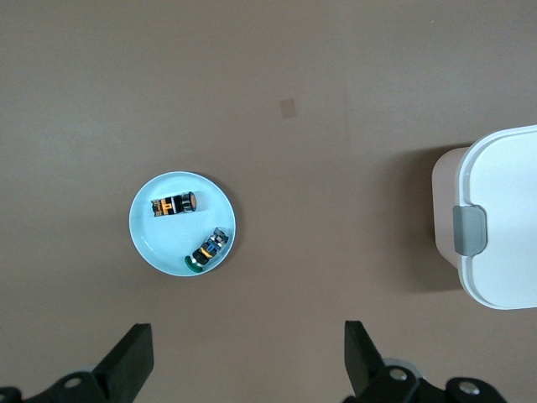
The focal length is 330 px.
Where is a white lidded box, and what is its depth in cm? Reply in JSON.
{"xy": [503, 218], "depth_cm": 40.3}
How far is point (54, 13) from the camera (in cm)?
52.9
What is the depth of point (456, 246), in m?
0.42
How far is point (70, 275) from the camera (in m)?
0.60
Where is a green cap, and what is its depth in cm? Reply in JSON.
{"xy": [206, 251], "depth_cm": 54.6}
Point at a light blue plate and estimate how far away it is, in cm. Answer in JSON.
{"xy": [150, 242], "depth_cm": 58.1}
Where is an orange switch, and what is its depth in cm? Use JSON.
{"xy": [174, 204], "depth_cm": 53.3}
